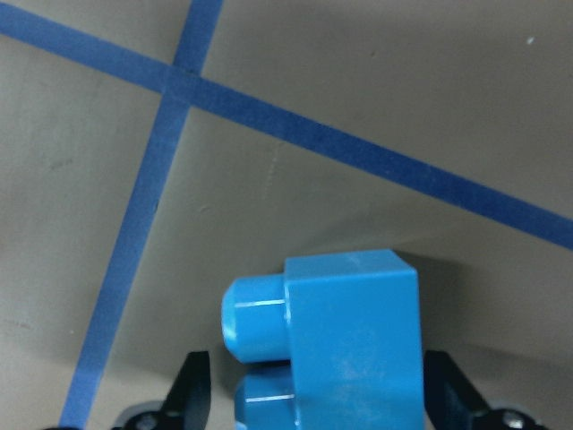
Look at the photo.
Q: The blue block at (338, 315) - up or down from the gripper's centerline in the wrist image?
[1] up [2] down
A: [1]
